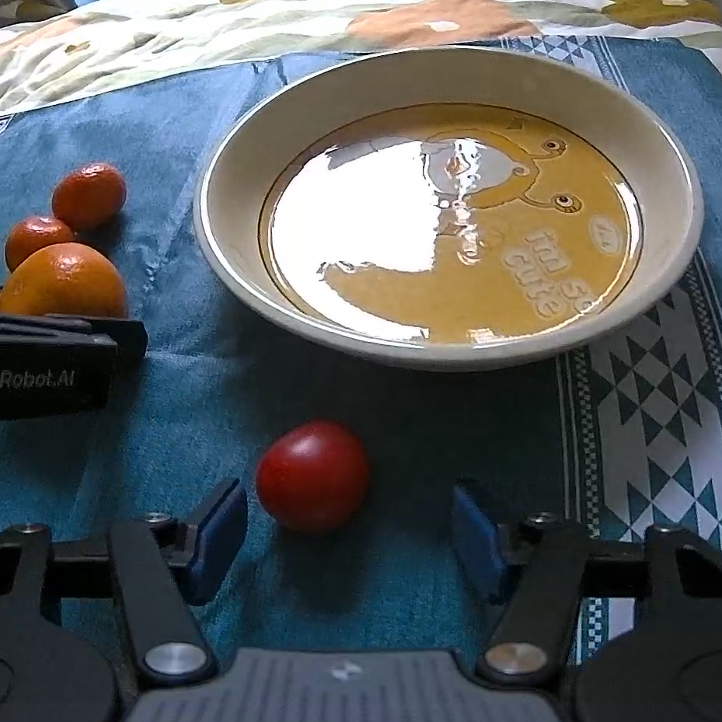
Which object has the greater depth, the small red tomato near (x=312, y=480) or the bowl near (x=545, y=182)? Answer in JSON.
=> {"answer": "bowl"}
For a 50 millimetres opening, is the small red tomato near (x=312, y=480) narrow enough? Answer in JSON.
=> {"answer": true}
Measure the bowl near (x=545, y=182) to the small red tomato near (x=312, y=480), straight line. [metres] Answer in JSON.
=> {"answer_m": 0.169}
